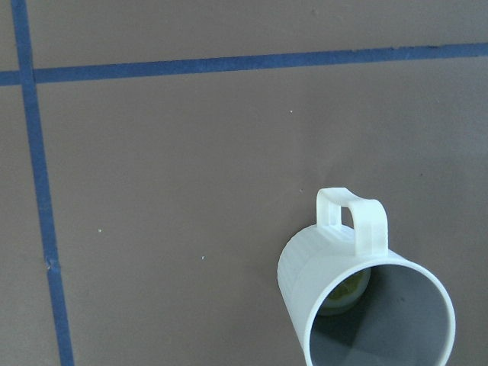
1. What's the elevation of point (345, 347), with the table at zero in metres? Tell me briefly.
It's 0.043 meters up.
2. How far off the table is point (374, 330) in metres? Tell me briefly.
It's 0.043 meters up.
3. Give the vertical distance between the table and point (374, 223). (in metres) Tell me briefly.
It's 0.082 meters up.
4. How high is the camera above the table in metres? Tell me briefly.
The camera is at 0.263 meters.
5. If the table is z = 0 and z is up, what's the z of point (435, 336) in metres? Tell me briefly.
It's 0.081 meters up.
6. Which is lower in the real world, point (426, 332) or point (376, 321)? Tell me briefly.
Point (376, 321) is lower.
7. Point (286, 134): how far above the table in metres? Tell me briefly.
Its height is 0.000 meters.
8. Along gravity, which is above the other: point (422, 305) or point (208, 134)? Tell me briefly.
Point (422, 305) is higher.
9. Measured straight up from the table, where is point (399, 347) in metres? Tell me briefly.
Its height is 0.065 meters.
